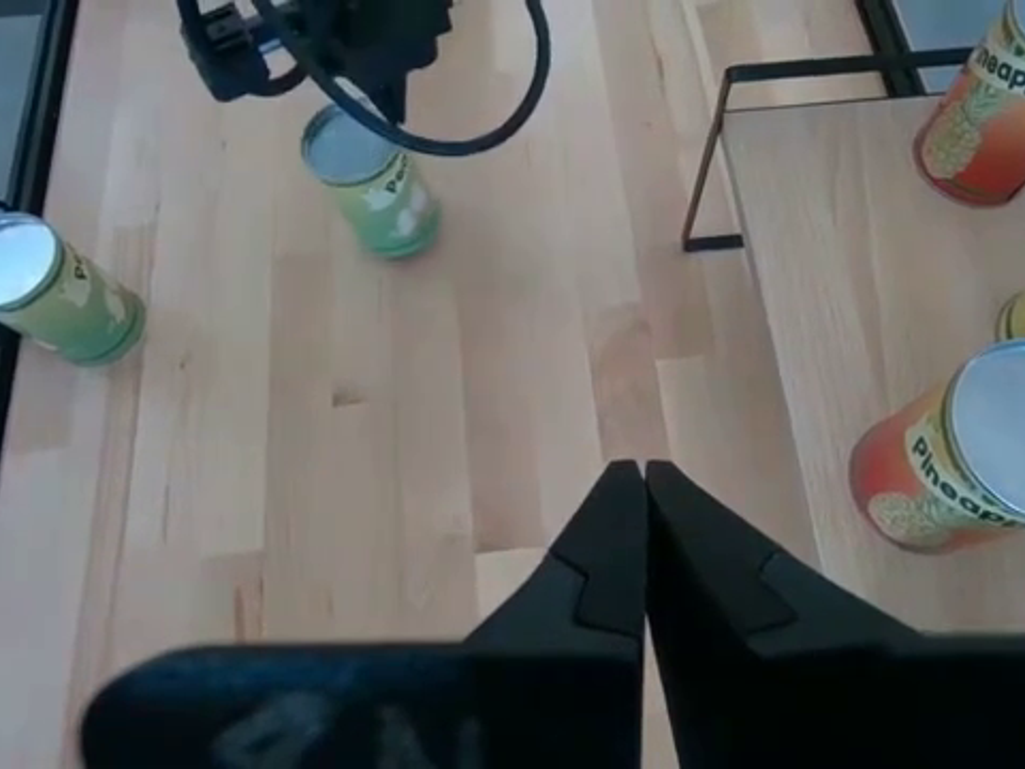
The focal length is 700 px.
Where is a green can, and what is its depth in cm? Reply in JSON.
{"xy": [16, 274], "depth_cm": 43.0}
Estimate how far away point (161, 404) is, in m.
0.501
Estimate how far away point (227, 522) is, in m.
0.472
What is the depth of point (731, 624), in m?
0.063
